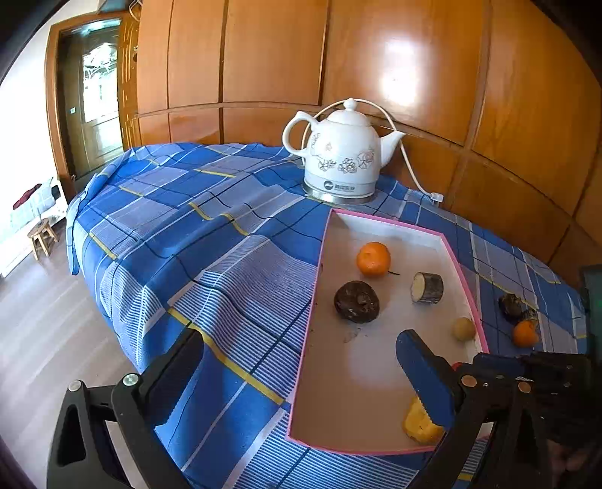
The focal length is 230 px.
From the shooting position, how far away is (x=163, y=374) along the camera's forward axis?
67 millimetres

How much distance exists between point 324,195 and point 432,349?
32.1cm

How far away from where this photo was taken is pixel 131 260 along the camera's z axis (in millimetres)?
249

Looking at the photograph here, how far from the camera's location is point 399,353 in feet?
0.34

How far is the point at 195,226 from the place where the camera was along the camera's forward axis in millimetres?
328

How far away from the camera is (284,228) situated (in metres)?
0.33

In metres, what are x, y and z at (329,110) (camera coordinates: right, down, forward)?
(0.078, -0.391, 0.501)

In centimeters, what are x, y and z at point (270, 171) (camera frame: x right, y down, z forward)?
(-6.4, -20.0, 47.9)

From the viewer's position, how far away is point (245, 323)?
0.700ft

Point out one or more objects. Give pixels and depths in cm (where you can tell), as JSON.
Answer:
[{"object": "cloth", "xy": [211, 241], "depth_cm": 28.7}, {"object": "wood panelling", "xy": [414, 68]}]

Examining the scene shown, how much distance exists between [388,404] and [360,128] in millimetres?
405

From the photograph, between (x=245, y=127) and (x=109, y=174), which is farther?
(x=245, y=127)

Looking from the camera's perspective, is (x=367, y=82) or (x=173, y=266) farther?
(x=367, y=82)

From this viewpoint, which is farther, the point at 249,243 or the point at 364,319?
the point at 249,243

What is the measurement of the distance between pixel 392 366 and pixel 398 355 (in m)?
0.10

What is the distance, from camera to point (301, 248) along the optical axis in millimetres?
309

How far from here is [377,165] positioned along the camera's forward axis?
1.267ft

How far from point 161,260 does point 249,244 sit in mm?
124
